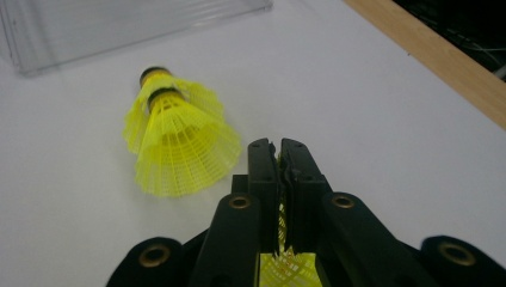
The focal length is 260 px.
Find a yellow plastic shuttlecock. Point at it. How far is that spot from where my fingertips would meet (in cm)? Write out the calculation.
Where the fingertips would meet: pixel (273, 158), depth ≈ 11.2 cm
Yellow plastic shuttlecock: pixel (181, 138), depth ≈ 19.0 cm
Ahead = object depth - fingertip depth = 19.0 - 11.2 = 7.8 cm
Right of the fingertips ≈ -6.0 cm
Down from the fingertips ≈ -1.0 cm
Distance = sqrt(ahead^2 + right^2 + down^2) = sqrt(7.8^2 + (-6.0)^2 + (-1.0)^2) = 9.9 cm
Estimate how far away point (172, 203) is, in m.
0.175
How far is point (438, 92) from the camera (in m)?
0.253
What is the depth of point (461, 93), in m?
0.269
